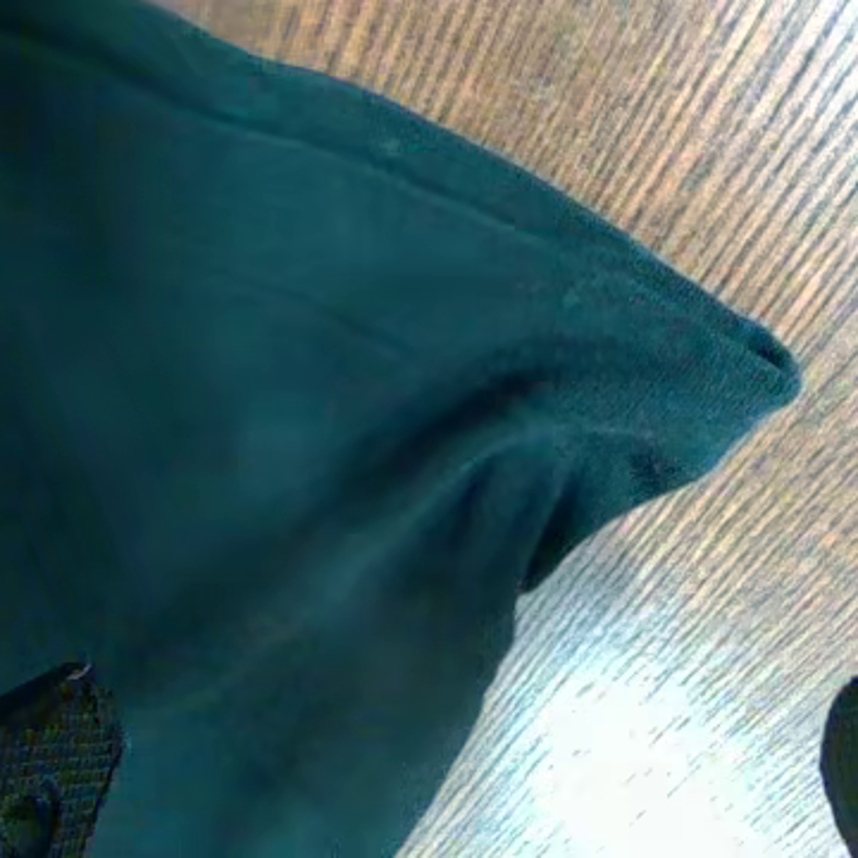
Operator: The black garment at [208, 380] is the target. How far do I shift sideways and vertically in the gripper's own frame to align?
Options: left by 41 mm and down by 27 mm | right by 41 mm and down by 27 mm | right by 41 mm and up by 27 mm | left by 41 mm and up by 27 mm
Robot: left by 41 mm and up by 27 mm
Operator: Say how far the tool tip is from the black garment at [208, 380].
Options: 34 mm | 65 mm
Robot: 65 mm
